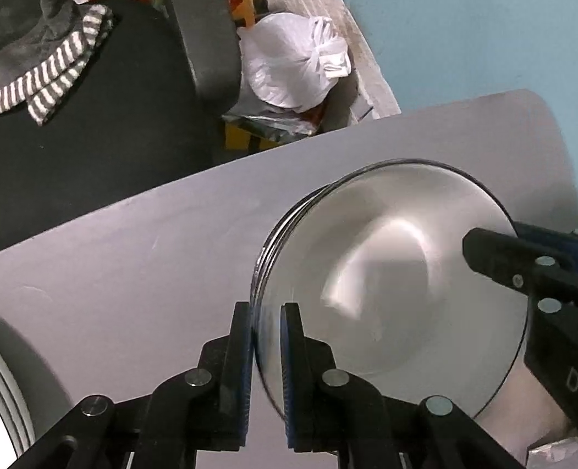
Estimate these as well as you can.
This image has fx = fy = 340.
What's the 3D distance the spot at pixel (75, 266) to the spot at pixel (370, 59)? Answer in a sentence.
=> The segment joining the spot at pixel (75, 266) and the spot at pixel (370, 59) has a length of 21.2 inches.
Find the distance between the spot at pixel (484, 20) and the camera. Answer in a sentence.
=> The distance between the lens and the spot at pixel (484, 20) is 10.1 inches.
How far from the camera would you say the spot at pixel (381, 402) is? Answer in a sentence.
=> In camera coordinates, the spot at pixel (381, 402) has a depth of 2.7 inches.
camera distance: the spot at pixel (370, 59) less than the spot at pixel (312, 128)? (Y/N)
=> Y
